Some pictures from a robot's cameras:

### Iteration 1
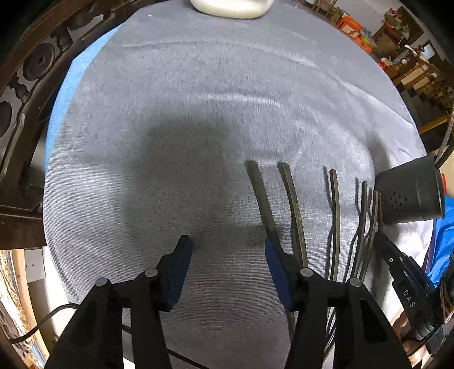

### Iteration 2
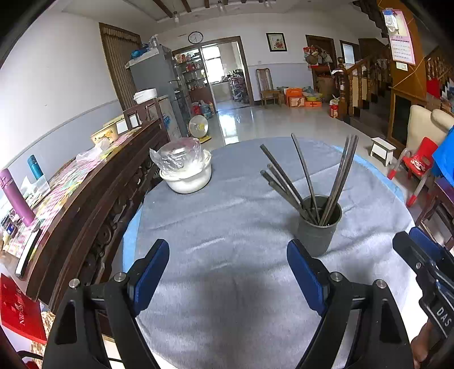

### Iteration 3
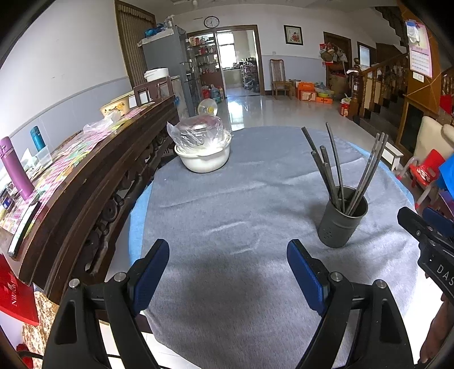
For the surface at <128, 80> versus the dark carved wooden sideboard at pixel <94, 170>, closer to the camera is the dark carved wooden sideboard at pixel <94, 170>.
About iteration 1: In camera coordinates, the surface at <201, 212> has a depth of 5 in.
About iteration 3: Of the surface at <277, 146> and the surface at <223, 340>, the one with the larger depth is the surface at <277, 146>.
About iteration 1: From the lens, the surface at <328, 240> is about 6 in away.
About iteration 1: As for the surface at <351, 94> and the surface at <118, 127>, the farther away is the surface at <351, 94>.
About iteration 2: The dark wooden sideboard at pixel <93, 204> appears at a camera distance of 15 in.
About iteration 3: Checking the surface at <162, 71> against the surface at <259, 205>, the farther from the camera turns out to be the surface at <162, 71>.
